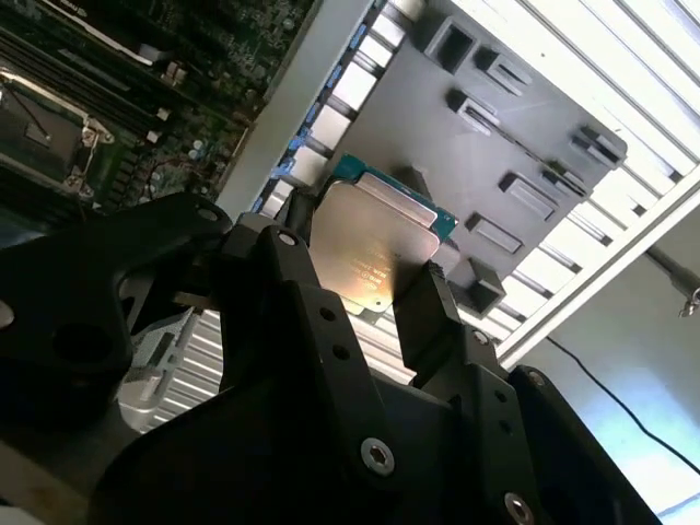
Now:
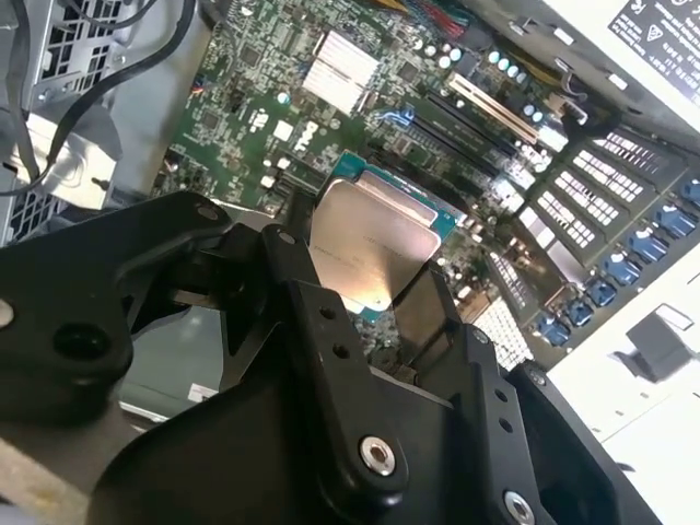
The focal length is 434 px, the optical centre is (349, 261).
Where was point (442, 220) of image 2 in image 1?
moved
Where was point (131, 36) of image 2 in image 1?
out of view
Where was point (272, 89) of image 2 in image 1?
out of view
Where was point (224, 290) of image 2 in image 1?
on the gripper
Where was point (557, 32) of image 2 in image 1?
out of view
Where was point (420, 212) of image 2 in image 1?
moved
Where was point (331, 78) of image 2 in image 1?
out of view
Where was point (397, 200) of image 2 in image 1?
moved
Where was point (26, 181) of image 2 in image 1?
out of view
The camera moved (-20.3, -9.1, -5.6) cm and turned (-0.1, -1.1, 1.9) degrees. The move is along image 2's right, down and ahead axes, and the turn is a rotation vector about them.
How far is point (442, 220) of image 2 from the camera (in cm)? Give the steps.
Same point in image 1: it moved, so can't triangulate
Depth ≈ 14.0 cm
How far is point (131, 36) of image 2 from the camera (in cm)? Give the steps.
Same point in image 1: out of view, so can't triangulate
Depth ≈ 32.3 cm
